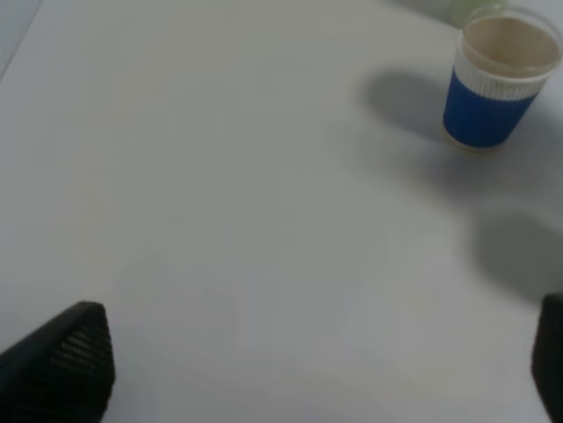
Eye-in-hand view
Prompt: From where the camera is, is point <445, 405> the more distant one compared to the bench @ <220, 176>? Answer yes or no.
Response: No.

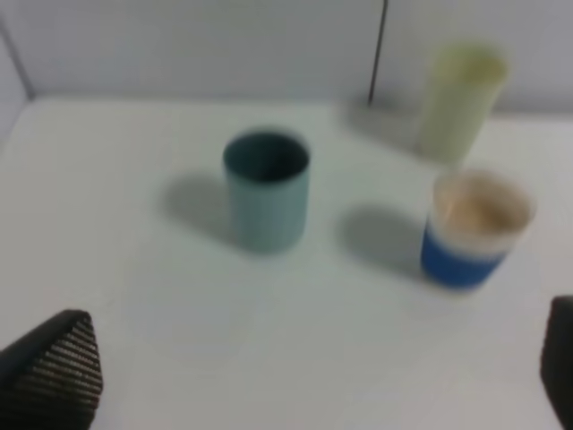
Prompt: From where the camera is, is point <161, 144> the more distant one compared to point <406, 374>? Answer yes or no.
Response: Yes.

